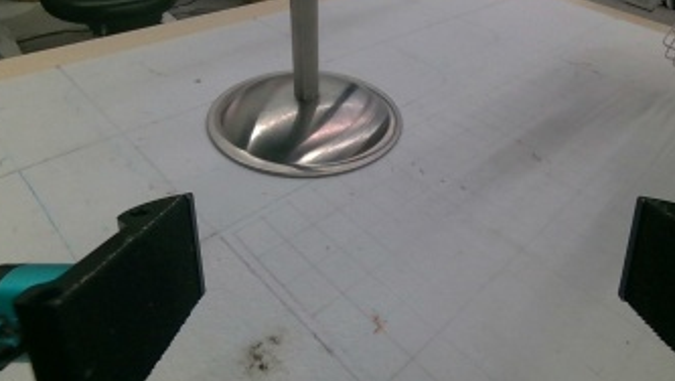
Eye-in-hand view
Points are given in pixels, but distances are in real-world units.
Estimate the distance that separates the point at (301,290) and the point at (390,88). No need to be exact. 9 inches.
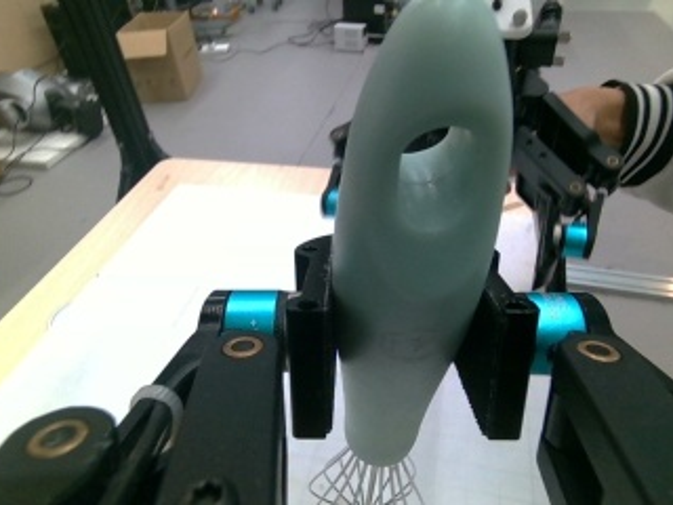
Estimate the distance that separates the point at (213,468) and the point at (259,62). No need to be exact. 117 inches.
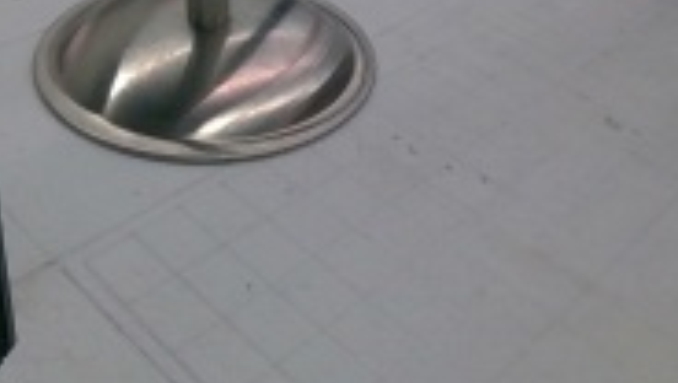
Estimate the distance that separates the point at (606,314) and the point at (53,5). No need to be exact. 11 inches.
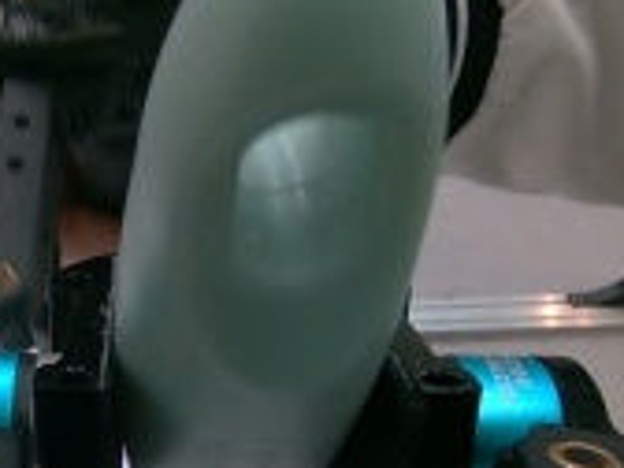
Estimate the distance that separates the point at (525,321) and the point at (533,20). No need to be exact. 48 inches.
